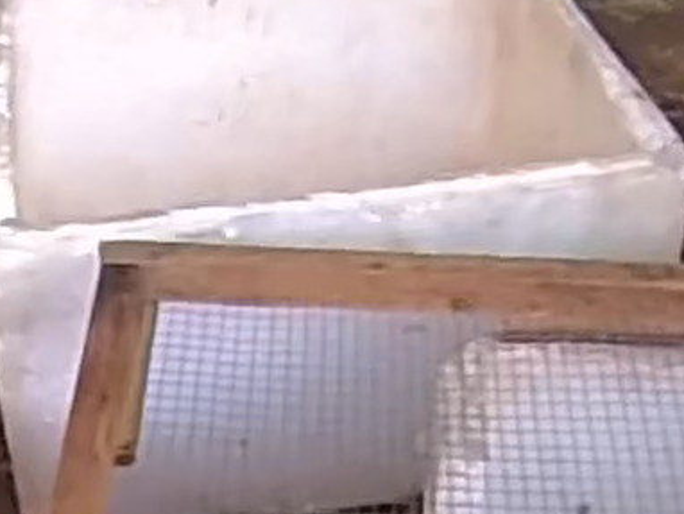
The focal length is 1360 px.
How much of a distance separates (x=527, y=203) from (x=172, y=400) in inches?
12.16

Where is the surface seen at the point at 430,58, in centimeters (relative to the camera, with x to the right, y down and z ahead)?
(8.0, -18.0, 122.3)

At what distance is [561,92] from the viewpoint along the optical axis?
1.243 metres

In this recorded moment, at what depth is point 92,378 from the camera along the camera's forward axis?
69.2 centimetres

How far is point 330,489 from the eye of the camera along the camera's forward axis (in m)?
1.032

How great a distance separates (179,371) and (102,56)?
304 mm

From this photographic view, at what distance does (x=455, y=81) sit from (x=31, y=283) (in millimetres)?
518

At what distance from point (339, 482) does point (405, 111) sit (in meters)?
0.389

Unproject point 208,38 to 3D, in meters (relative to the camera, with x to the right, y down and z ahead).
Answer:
(-0.116, -0.191, 1.177)

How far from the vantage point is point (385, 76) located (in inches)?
48.42

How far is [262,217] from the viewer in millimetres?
876

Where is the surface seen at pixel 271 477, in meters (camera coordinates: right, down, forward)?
(-0.053, 0.165, 1.034)

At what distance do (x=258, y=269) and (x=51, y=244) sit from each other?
0.537 feet

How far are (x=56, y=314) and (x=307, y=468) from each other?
250mm

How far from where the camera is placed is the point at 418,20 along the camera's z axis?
3.911ft

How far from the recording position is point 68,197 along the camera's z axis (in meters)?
1.262

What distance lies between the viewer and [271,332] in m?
1.033

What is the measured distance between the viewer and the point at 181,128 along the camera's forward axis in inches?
48.75
